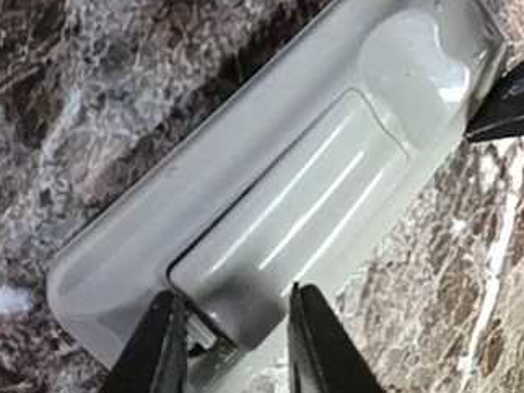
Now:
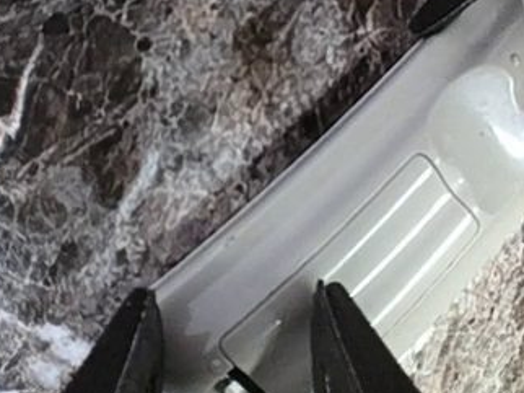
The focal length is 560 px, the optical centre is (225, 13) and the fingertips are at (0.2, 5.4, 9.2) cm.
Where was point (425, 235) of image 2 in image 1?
[361, 168]
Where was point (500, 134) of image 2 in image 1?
[425, 74]
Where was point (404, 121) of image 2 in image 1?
[335, 59]
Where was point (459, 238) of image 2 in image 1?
[390, 172]
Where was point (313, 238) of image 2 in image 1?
[252, 168]
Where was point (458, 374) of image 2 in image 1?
[379, 317]
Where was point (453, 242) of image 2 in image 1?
[384, 175]
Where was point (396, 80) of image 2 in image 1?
[328, 20]
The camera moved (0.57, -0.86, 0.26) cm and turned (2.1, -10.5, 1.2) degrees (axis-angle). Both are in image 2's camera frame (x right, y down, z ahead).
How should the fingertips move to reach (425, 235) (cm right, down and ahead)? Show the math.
In image 1: (361, 168)
Lens distortion: too large to triangulate
Depth by eye ≈ 10.3 cm
Right of the camera ≈ 4.1 cm
Down from the camera ≈ 4.5 cm
From the fingertips = (right, down, depth) − fingertips = (4.1, 4.5, 10.3) − (0.2, 5.4, 9.2) = (3.9, -0.9, 1.1) cm
Would the fingertips close on that exact spot? maybe
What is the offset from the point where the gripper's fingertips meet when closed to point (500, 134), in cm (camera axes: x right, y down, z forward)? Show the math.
In image 1: (425, 74)
Lens distortion: too large to triangulate
Depth by eye ≈ 11.2 cm
Right of the camera ≈ 6.1 cm
Down from the camera ≈ 2.7 cm
From the fingertips = (right, down, depth) − fingertips = (6.1, 2.7, 11.2) − (0.2, 5.4, 9.2) = (5.9, -2.7, 2.0) cm
Would the fingertips close on that exact spot? no
